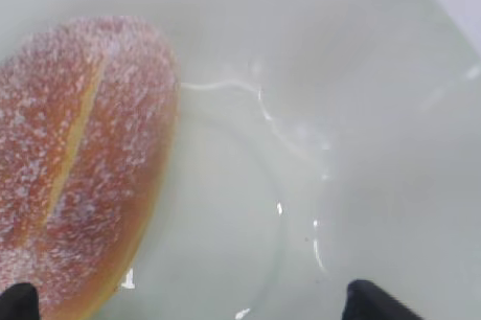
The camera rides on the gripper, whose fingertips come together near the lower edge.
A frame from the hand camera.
- The soft sugar-dusted split bread roll at pixel [61, 173] — how far ahead of the fingertips along the approach axis, in centimeters?
- 4.0 cm
- On the wrist camera, does the arm need to shift up or down to be pointed dead at the soft sugar-dusted split bread roll at pixel [61, 173]?
- up
